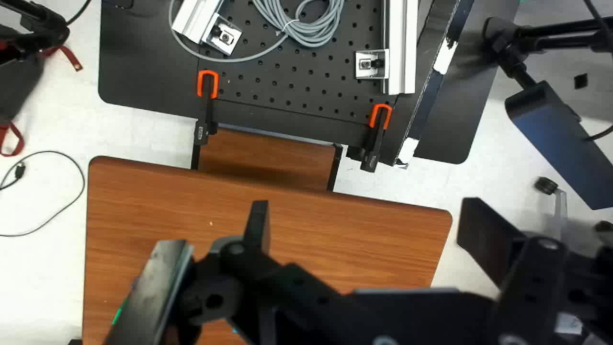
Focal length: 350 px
Find the depth of the black perforated platform seen at (306,81). Report lengths in cm. Roughly is fine.
52 centimetres

Please report the distance between the lens and point (26,182). Report lengths in cm. Roughly is fine.
122 centimetres

In this picture, how far from the camera is point (203,309), in cm? Roughly is fine.
10 centimetres

What's the camera's distance to point (50,157), in cm? Roughly is fine.
120 centimetres

